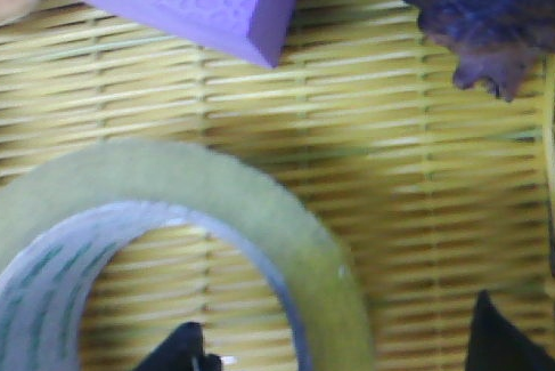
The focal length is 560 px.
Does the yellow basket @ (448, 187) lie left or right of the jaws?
right
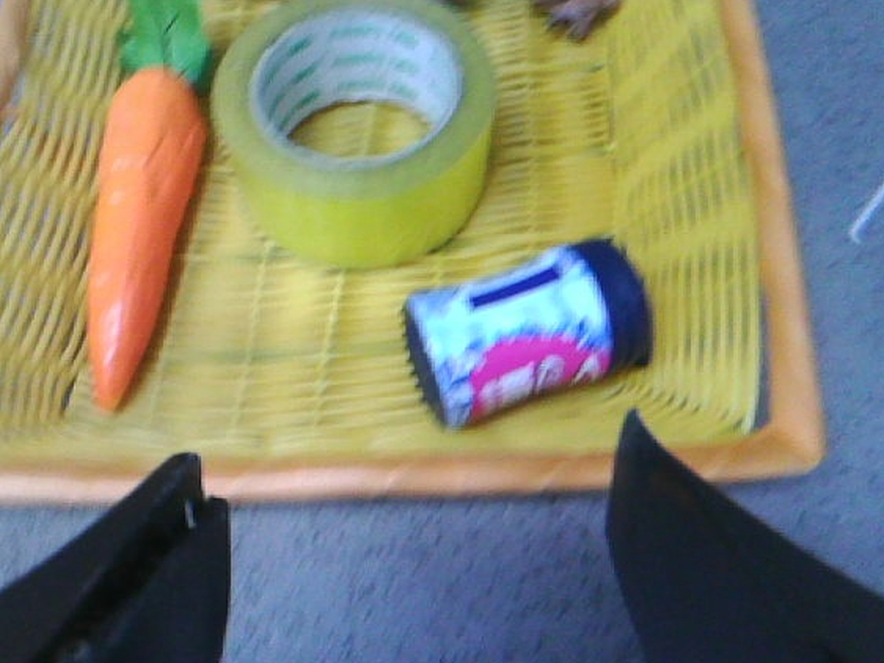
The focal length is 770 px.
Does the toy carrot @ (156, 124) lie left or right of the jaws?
left
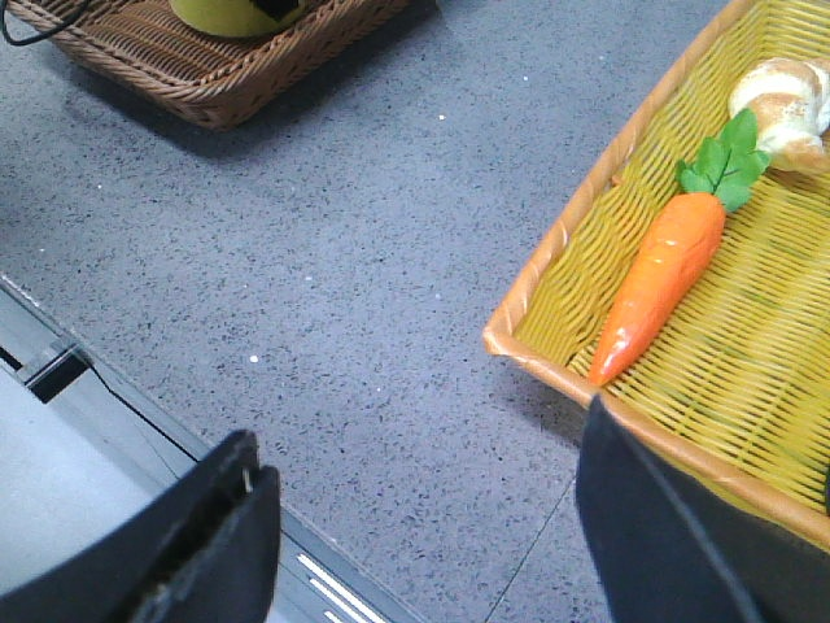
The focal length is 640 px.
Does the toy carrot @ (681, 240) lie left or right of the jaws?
right
